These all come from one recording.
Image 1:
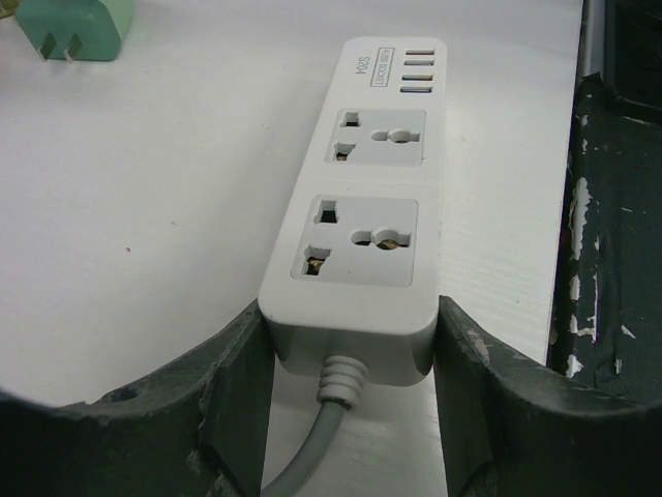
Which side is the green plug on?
Left

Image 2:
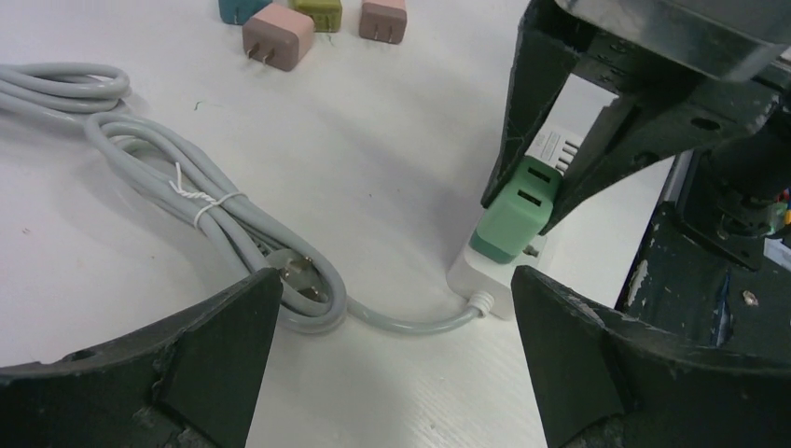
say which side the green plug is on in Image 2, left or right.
Right

